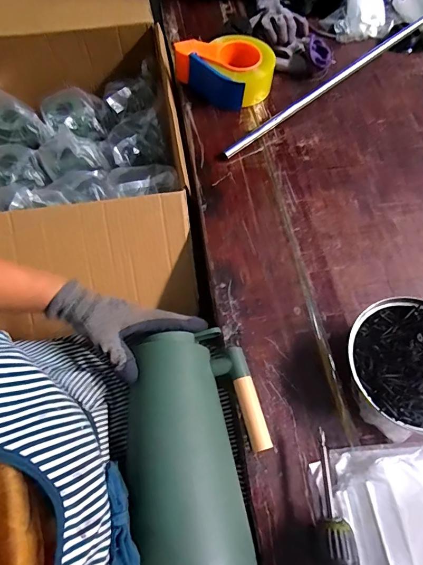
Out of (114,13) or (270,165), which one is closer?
(270,165)

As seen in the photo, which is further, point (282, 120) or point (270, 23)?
point (270, 23)

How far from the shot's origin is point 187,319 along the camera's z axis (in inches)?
17.62

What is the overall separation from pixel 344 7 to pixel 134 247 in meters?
0.659

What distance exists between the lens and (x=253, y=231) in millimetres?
539

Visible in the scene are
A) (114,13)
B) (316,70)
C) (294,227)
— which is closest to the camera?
(294,227)

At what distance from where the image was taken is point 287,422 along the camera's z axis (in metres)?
0.427

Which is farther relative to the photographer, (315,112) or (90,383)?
(315,112)

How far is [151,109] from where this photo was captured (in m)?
0.703

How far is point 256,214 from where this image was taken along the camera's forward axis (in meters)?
0.552

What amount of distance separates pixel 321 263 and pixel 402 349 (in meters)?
0.170

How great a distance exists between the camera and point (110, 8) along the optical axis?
2.715ft

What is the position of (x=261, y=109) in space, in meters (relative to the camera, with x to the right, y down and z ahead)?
(0.093, -0.318, 0.657)

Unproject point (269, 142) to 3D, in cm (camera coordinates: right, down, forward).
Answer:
(10.4, -24.9, 63.5)

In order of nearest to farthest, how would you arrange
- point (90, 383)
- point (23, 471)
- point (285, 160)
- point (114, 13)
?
point (23, 471) → point (90, 383) → point (285, 160) → point (114, 13)

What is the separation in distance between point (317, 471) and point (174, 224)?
1.260 ft

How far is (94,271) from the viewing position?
566 mm

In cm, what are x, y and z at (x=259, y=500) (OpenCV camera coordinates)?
(5.2, 23.9, 39.2)

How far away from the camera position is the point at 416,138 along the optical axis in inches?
24.71

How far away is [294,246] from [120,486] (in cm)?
37.7

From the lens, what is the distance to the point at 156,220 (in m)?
0.552

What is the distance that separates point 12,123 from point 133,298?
502 mm

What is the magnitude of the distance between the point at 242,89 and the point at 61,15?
533 mm
